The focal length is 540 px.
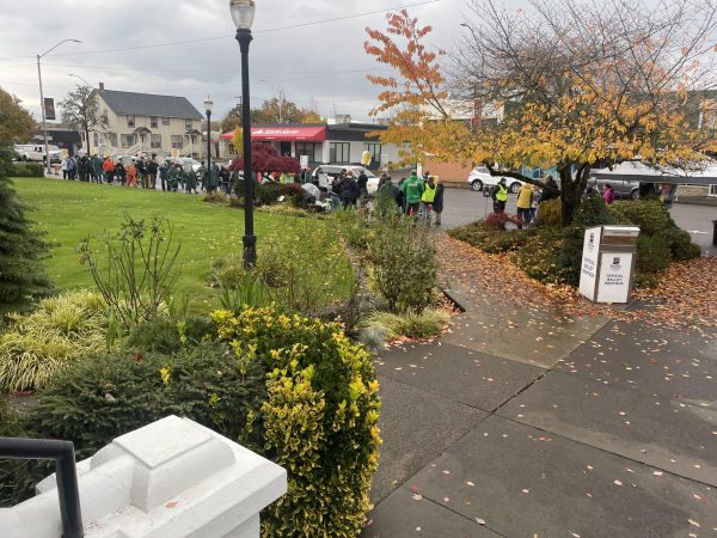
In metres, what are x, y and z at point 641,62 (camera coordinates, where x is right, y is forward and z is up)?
(4.94, 9.43, 3.60)

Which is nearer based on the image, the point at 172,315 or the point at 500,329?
the point at 172,315

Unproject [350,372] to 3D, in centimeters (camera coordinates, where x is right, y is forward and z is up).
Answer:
(-4, 298, -57)

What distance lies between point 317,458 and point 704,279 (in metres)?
10.4

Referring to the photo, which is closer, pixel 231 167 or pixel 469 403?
pixel 469 403

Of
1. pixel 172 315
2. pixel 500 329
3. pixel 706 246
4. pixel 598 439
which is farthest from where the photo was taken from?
pixel 706 246

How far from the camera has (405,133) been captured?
10656mm

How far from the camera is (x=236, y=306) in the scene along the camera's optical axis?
5027 millimetres

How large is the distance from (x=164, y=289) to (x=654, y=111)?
815 centimetres

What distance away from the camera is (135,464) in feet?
5.53

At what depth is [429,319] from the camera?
6.58m

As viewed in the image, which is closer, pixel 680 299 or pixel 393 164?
pixel 680 299

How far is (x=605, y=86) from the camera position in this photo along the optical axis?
9.87 meters

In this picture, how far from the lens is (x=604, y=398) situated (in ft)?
15.9

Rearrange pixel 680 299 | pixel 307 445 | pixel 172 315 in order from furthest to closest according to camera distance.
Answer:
pixel 680 299 → pixel 172 315 → pixel 307 445

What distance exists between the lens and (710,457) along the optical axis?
3.92 meters

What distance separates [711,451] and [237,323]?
141 inches

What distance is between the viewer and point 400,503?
3.26 m

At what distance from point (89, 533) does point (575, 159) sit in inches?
386

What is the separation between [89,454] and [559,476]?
2.86 meters

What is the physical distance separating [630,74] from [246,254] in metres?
7.14

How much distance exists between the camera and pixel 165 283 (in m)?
7.88

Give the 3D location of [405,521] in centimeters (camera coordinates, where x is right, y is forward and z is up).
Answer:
(27, 310, -145)
